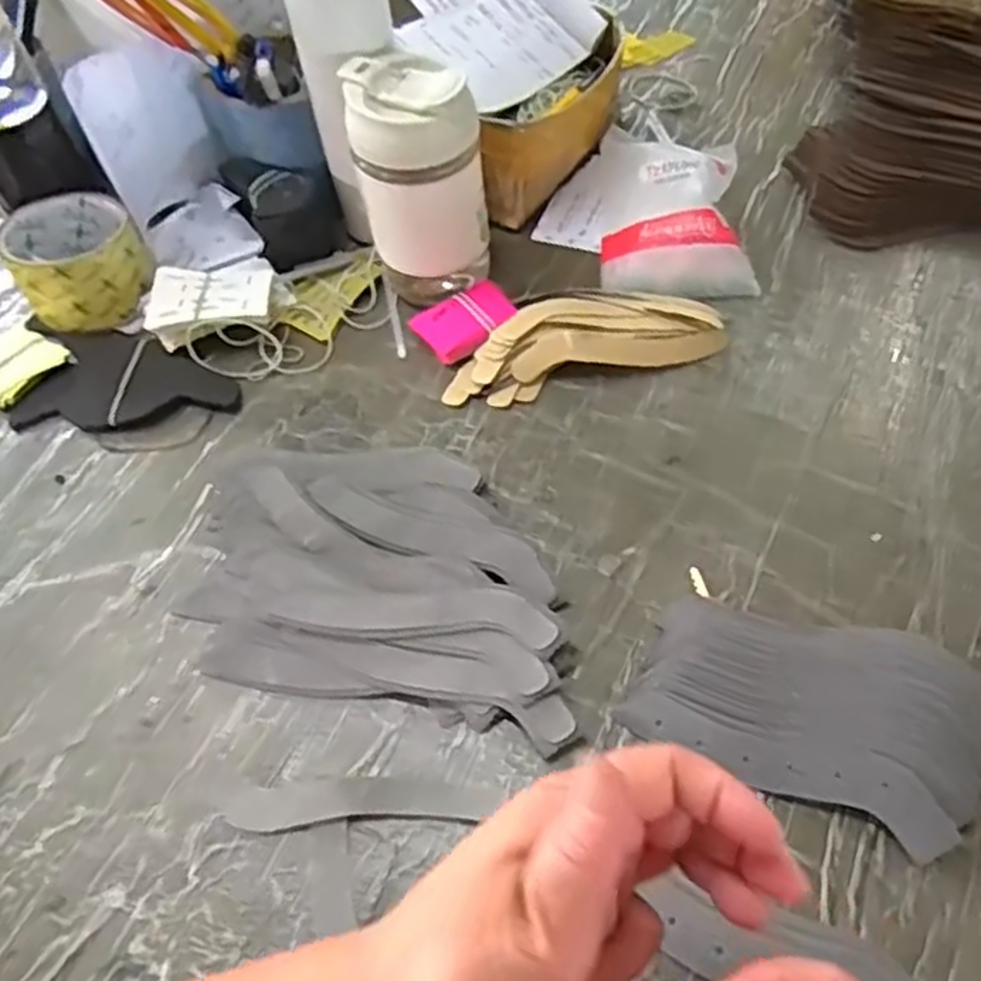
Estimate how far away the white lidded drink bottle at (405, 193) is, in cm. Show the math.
Endpoints: (394, 51), (446, 298)
Real size ≈ 17.3 cm
Apparent size = √((446 - 394)² + (298 - 51)²) = 252 px
Focal length ≈ 840 px
Distance from the camera = focal length × real size / apparent size = 840 × 17.3 / 252 = 57.7 cm
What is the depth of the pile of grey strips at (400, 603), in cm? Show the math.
Endpoints: (176, 613), (566, 703)
Real size ≈ 22.9 cm
Apparent size = √((566 - 176)² + (703 - 613)²) = 400 px
Distance from the camera = focal length × real size / apparent size = 840 × 22.9 / 400 = 48.1 cm
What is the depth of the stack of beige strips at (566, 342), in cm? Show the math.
Endpoints: (443, 393), (725, 326)
Real size ≈ 20.5 cm
Apparent size = √((725 - 443)² + (393 - 326)²) = 290 px
Distance from the camera = focal length × real size / apparent size = 840 × 20.5 / 290 = 59.4 cm
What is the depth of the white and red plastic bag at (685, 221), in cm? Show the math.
Endpoints: (655, 120), (655, 294)
Real size ≈ 13.6 cm
Apparent size = 294 - 120 = 174 px
Distance from the camera = focal length × real size / apparent size = 840 × 13.6 / 174 = 65.7 cm
